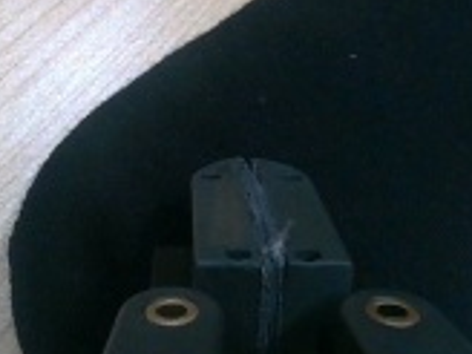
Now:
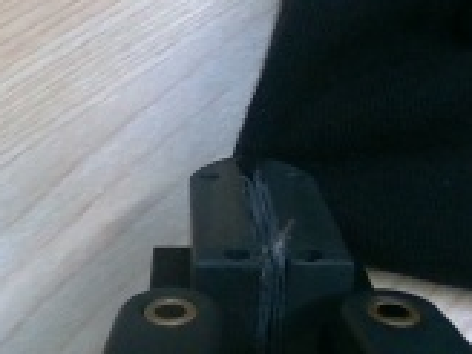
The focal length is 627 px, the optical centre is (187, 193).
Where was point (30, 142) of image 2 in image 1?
out of view
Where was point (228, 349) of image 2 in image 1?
on the gripper
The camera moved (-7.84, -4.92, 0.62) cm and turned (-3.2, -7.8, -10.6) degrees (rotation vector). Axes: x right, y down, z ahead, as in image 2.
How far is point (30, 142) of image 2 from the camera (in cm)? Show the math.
Same point in image 1: out of view, so can't triangulate
Depth ≈ 12.2 cm
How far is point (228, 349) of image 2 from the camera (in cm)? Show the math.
Same point in image 1: it moves with the camera, so can't triangulate
Depth ≈ 7.9 cm
